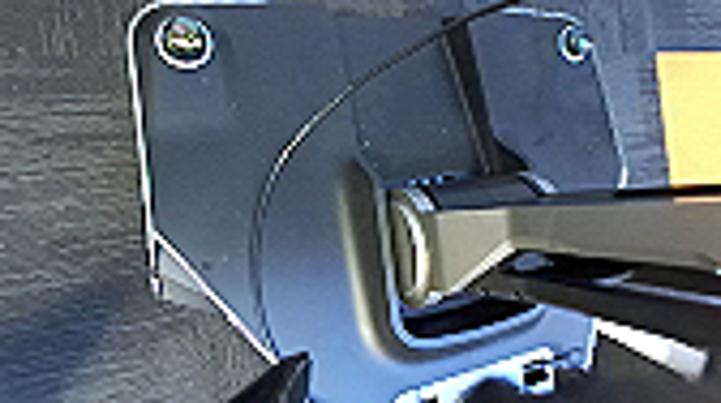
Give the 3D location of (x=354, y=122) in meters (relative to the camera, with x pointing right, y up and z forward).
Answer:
(-0.002, 0.106, 0.452)

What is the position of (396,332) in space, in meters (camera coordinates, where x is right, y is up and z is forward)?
(0.043, -0.125, 0.400)

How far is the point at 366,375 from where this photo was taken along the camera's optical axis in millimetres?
408

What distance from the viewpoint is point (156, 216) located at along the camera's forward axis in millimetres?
366

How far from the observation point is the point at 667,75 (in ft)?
3.353

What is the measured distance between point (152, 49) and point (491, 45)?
430mm

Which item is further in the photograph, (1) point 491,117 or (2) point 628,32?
(2) point 628,32

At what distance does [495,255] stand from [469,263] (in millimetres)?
28

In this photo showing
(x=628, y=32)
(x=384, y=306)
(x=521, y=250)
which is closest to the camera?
(x=521, y=250)

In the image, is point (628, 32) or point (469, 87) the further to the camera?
point (628, 32)

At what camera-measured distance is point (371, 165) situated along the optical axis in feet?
1.551

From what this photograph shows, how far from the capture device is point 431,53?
54.9cm

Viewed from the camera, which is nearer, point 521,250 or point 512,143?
point 521,250

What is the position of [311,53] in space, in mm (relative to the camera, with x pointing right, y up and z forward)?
(-51, 184, 446)

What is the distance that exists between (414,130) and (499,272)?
0.259 m

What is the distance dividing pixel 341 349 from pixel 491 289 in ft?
0.579

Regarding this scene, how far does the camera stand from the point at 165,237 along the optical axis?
0.364 meters

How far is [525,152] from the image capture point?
527mm

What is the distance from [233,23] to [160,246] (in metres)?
0.250

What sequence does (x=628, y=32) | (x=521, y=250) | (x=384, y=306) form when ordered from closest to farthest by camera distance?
(x=521, y=250) < (x=384, y=306) < (x=628, y=32)

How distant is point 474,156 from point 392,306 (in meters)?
0.249

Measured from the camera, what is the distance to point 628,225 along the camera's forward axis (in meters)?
0.201

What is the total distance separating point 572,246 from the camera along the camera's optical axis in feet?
0.767
